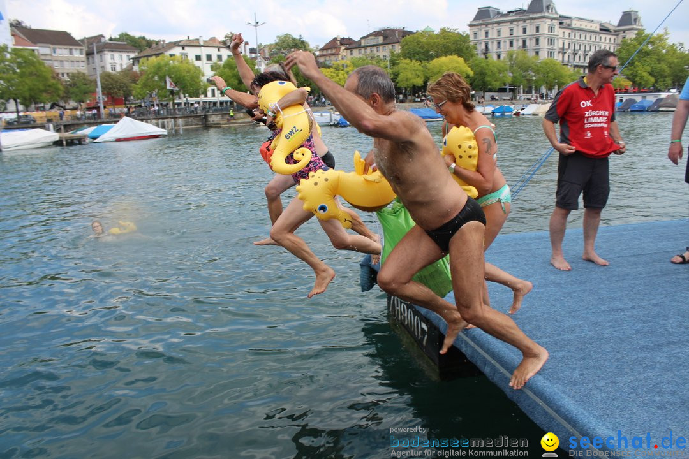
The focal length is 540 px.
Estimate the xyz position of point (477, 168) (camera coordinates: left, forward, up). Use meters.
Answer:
(-1.26, 5.11, 0.58)

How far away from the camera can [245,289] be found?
894 cm

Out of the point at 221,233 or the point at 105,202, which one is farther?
the point at 105,202

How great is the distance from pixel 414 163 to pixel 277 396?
316 centimetres

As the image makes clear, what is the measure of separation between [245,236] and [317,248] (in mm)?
2151

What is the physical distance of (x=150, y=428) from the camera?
17.3 feet

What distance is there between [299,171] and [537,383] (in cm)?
389

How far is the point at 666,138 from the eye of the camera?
3638 centimetres

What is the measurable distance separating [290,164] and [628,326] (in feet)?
13.1

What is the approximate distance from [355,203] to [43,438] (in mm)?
3771

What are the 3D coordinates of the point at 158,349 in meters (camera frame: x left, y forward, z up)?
(2.38, 6.88, -1.54)

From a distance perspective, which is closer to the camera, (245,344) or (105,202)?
(245,344)

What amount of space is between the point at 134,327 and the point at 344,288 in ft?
10.7

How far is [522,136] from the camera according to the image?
41.2m

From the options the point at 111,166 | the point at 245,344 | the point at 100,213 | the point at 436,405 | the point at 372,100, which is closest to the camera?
the point at 372,100

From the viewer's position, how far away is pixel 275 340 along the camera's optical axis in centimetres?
700

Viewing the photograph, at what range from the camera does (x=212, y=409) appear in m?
5.52

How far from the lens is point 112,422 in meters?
5.38

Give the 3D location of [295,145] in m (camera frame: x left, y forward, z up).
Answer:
(0.59, 6.46, 1.01)

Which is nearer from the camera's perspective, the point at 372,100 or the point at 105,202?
the point at 372,100

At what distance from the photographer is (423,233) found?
4293 millimetres

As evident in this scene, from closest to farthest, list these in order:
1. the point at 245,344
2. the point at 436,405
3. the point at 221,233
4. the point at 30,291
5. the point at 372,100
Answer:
1. the point at 372,100
2. the point at 436,405
3. the point at 245,344
4. the point at 30,291
5. the point at 221,233

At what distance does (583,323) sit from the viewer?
4984mm
